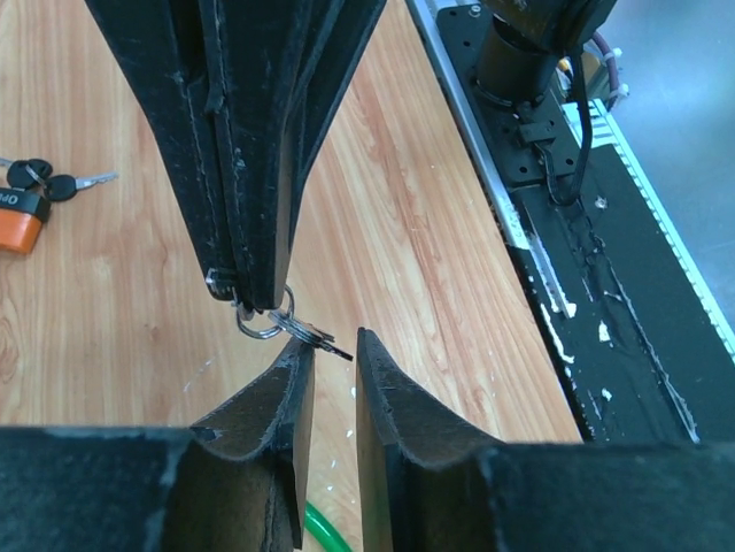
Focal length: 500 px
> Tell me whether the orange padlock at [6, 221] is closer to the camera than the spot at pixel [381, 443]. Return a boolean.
false
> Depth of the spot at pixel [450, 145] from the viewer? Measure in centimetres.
Roughly 41.6 centimetres.
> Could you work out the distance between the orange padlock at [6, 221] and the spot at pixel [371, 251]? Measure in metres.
I'd say 0.260 metres.
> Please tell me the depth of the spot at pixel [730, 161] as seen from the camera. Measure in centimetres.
Somewhere near 43.1 centimetres.
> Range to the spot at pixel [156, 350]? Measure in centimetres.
About 32.6 centimetres.
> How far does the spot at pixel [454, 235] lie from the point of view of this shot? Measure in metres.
The camera is 0.382 metres from the spot at pixel [454, 235].
